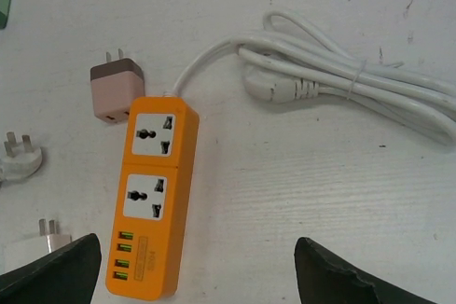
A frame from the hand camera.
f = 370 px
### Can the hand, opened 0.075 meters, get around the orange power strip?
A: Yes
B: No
A

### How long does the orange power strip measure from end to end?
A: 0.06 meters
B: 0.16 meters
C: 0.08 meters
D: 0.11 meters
B

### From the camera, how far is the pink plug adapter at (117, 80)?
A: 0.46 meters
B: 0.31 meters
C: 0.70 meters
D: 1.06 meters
B

